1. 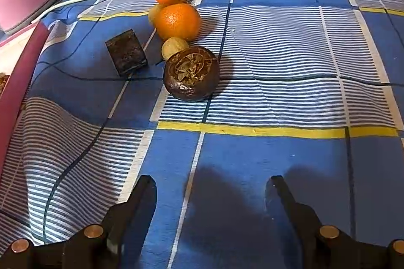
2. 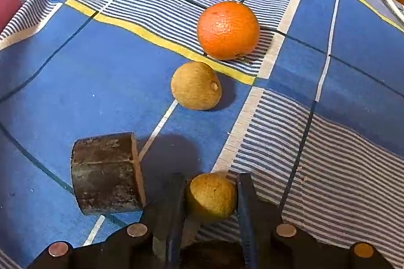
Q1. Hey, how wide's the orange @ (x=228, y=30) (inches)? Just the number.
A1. 1.5

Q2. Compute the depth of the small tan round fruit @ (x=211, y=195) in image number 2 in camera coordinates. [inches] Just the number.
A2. 4.2

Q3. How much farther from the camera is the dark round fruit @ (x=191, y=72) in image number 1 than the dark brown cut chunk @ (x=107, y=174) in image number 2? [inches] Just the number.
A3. 3.4

